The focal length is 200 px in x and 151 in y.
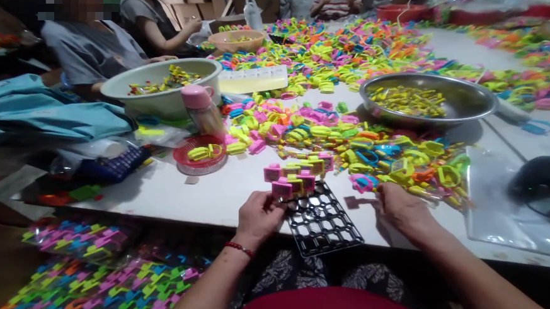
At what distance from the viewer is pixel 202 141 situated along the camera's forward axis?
2.001ft

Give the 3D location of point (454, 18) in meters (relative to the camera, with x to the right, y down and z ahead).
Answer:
(1.180, -1.188, 1.296)

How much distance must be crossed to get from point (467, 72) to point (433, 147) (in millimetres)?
687

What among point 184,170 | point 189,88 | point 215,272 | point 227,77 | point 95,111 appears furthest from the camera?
point 227,77

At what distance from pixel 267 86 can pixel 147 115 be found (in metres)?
0.46

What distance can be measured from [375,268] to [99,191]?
66.4cm

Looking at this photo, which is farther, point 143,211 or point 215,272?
point 143,211

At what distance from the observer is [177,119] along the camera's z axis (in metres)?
0.61

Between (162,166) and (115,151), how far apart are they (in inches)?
6.27

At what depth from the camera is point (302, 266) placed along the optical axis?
0.40 metres

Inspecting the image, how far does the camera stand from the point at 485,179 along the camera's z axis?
438 mm

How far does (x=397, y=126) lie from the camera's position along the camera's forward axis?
0.56 m

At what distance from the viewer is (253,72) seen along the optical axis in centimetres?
86.4

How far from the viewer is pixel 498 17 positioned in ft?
4.08

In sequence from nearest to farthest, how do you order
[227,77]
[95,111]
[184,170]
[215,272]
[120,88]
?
1. [215,272]
2. [95,111]
3. [184,170]
4. [120,88]
5. [227,77]

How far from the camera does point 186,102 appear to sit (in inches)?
19.23

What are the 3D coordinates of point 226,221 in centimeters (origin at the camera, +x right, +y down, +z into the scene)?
(-10.2, 18.8, 41.7)

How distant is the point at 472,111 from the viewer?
1.954 feet

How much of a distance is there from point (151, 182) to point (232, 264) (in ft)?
1.14

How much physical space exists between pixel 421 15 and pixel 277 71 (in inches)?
59.77

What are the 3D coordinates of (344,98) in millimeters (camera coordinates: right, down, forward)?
(279, -298, 793)

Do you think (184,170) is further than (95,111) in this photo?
Yes

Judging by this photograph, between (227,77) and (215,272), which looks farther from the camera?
(227,77)
